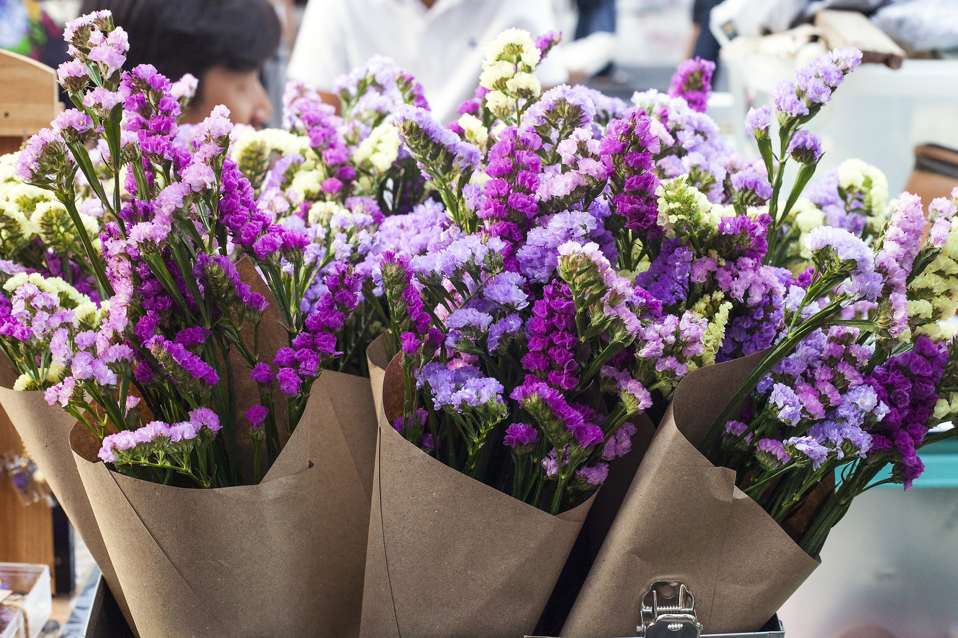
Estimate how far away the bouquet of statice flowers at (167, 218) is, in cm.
211.9
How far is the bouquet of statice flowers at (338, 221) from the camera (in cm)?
241.9
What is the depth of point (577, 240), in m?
2.12
